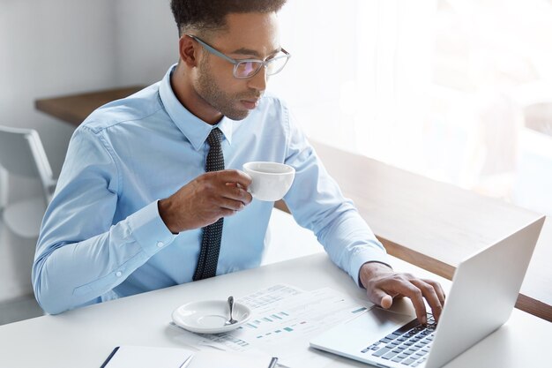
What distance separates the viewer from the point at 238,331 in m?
1.37

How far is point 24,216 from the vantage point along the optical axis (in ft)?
10.0

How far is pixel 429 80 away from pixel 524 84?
46 centimetres

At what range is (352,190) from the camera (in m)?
2.46

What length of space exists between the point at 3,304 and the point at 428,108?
2.30 meters

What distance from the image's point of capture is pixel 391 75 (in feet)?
11.9

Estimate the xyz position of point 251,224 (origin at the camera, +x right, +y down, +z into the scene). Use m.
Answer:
(-0.06, 0.10, 1.81)

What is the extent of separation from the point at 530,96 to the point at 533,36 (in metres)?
0.31

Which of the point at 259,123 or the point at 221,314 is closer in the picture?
the point at 221,314

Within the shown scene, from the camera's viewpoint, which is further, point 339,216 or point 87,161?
point 339,216

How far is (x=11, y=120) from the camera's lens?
3.43m

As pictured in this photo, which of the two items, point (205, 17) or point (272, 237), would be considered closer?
point (205, 17)

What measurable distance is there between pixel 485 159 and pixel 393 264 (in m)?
2.18

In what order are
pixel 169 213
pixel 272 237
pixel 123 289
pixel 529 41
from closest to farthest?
pixel 169 213 → pixel 123 289 → pixel 272 237 → pixel 529 41

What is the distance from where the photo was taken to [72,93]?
3600mm

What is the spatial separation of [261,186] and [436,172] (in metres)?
2.81

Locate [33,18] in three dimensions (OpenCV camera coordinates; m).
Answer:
(-1.10, -0.75, 3.40)

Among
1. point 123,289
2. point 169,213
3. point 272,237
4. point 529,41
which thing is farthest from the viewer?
point 529,41

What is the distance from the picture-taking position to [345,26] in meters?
3.41

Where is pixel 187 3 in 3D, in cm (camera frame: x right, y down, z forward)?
(-19, -39, 163)

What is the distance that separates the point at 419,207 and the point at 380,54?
1.44m

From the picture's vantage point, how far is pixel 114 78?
12.3ft

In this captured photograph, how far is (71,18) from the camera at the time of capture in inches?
139
